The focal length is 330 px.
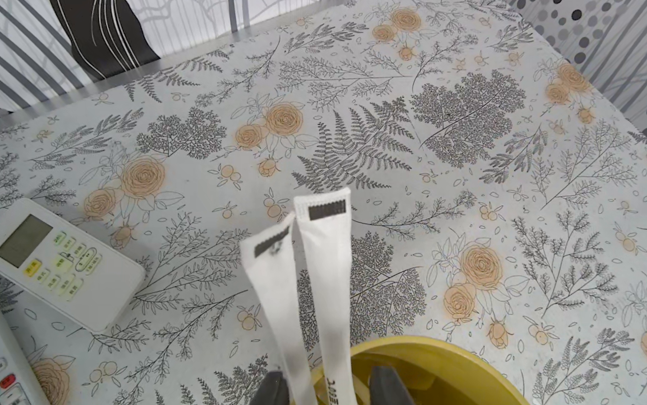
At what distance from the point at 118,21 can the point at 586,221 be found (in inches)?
20.18

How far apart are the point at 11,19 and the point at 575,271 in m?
0.556

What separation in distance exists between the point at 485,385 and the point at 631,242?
1.010ft

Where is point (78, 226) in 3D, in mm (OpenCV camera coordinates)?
(-214, 19, 295)

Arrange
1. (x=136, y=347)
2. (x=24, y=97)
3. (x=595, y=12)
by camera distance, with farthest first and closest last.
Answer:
(x=595, y=12) → (x=24, y=97) → (x=136, y=347)

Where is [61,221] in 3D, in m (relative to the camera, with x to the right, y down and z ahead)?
(-0.216, 0.015, 0.279)

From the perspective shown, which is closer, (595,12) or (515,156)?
(515,156)

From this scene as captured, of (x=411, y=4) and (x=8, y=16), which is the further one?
(x=411, y=4)

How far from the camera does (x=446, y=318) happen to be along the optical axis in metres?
0.289

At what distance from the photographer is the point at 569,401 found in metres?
0.273

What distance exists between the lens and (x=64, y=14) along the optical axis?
0.313 metres

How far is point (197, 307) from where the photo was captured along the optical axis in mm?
277

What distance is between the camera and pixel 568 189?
0.347 m

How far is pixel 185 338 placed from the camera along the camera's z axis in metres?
0.268

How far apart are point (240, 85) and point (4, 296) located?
267 mm

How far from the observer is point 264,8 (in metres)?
0.417

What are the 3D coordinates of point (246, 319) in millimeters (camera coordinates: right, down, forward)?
(-62, 89, 277)

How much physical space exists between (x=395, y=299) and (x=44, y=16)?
0.399 m

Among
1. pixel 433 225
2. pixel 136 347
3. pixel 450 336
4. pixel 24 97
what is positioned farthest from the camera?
pixel 24 97

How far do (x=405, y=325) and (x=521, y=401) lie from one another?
0.156m

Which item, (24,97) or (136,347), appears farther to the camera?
(24,97)

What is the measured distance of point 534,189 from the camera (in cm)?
34.3

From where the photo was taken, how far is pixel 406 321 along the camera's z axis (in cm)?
28.6
